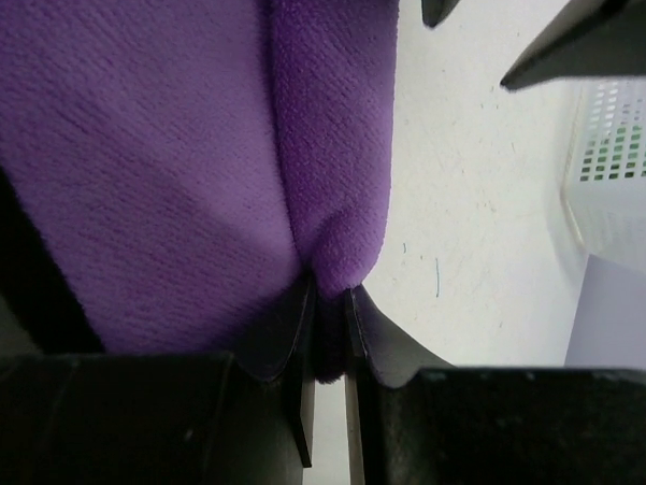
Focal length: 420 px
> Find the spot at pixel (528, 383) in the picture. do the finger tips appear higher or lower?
higher
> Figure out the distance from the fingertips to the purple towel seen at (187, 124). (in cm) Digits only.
7.3
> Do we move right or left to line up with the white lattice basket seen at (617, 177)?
right
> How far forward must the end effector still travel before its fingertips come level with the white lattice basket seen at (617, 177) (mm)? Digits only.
227
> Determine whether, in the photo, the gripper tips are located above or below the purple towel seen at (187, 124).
below
